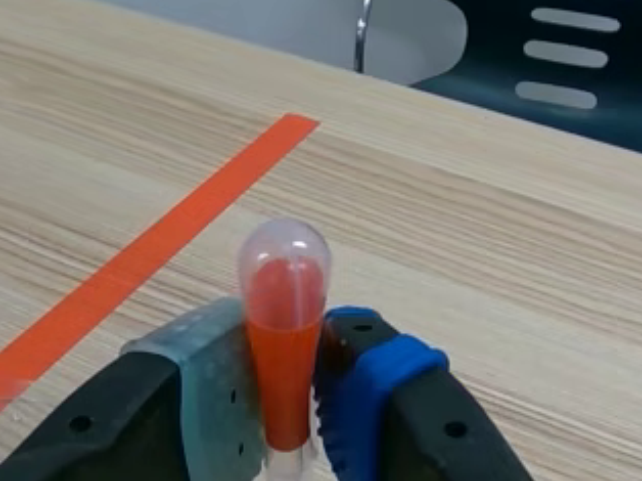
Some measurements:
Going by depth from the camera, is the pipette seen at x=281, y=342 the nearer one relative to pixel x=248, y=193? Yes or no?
Yes
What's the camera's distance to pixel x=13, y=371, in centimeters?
28.0 centimeters
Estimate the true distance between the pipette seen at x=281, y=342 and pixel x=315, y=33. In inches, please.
42.8 inches
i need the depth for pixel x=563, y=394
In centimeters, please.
28.5 centimeters
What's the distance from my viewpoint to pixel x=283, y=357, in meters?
0.110 meters
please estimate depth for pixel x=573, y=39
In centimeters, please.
103.9 centimeters
